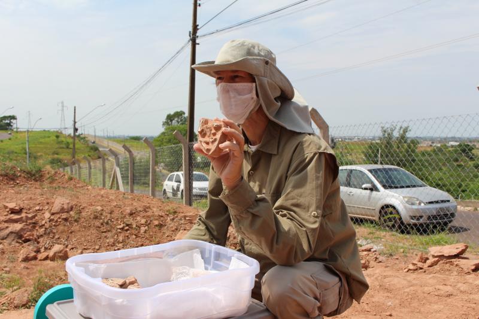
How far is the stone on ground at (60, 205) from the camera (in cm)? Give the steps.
Edges: (51, 207), (72, 207)
Physical size ≈ 32.5 cm
Size in pixels = 72 − 51 = 21 px
Focal length ≈ 480 px
Distance = focal length × physical size / size in pixels = 480 × 32.5 / 21 = 742.9 cm
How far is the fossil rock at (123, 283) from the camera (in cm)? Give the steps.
Edges: (104, 283), (138, 282)
Physical size ≈ 13.0 cm
Size in pixels = √((138 − 104)² + (283 − 282)²) = 34 px
Distance = focal length × physical size / size in pixels = 480 × 13.0 / 34 = 183.5 cm
